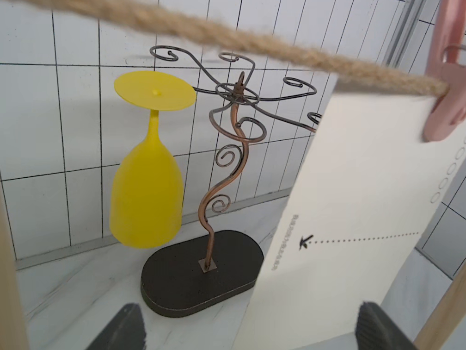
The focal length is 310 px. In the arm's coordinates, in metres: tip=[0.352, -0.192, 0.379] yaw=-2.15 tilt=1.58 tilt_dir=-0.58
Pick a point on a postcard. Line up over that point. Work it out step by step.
Postcard: at (361, 222)
Going straight down, the gripper lands: below the picture
Offset right in the picture ≈ 0.060 m
Offset up in the picture ≈ 0.057 m
Picture right, in the arm's axes = (cos(yaw), sin(yaw)) = (cos(-2.15), sin(-2.15)) = (-0.547, -0.837)
Picture up, in the arm's axes = (-sin(yaw), cos(yaw)) = (0.837, -0.547)
Move = offset right * picture right + offset up * picture up = 0.060 * (-0.547, -0.837) + 0.057 * (0.837, -0.547) = (0.015, -0.081) m
New position = tip + move = (0.352, -0.192) + (0.015, -0.081) = (0.367, -0.273) m
Distance to move = sqrt(0.015^2 + (-0.081)^2) = 0.082 m
Already lined up (within 0.02 m)? 0.082 >= 0.02, so no
